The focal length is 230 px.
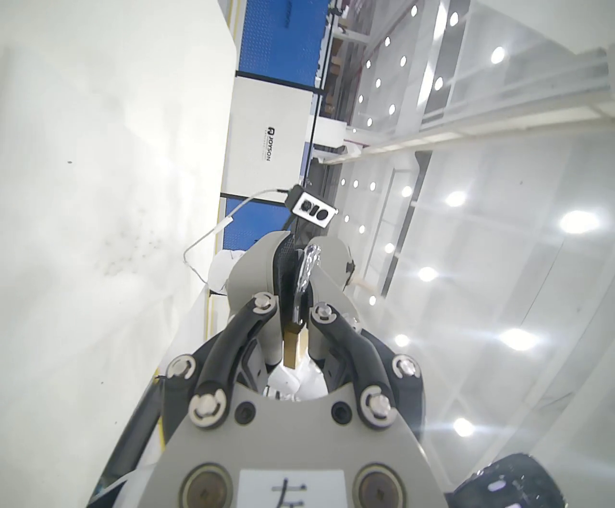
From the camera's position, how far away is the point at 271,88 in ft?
8.554

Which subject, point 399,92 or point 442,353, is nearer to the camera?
point 442,353

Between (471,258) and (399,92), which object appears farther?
(399,92)

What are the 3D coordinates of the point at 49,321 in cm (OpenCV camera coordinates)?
(-18.0, 4.8, 15.2)

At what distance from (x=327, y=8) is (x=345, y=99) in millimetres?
11231

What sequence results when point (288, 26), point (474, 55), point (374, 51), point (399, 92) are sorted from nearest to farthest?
point (288, 26)
point (474, 55)
point (399, 92)
point (374, 51)

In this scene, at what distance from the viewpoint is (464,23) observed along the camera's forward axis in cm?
659.6

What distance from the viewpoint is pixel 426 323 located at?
879.1 cm

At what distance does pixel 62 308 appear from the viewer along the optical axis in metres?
0.163

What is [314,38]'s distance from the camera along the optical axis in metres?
2.417

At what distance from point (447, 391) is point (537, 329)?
358.4 centimetres

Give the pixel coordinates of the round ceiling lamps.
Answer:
(579,221)

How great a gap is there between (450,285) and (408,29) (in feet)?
33.738

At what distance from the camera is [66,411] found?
7.12 inches

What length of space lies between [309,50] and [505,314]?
833.7 cm

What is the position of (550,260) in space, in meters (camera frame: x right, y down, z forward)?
(6.551, 0.171, 5.561)

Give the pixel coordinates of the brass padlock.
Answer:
(291, 349)

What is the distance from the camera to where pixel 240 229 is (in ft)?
10.751

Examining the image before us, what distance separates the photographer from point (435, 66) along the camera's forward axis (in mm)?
7796
